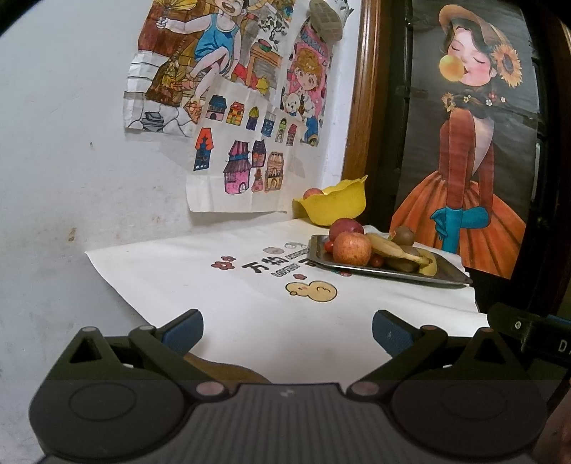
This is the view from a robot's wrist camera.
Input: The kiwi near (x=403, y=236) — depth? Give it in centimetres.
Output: about 48 centimetres
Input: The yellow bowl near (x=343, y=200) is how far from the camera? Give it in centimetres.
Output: about 67 centimetres
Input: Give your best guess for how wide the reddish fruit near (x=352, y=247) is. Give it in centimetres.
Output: about 6 centimetres
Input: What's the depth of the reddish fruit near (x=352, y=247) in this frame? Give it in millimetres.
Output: about 411 millimetres
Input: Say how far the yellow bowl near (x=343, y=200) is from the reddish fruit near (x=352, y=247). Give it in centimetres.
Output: about 29 centimetres
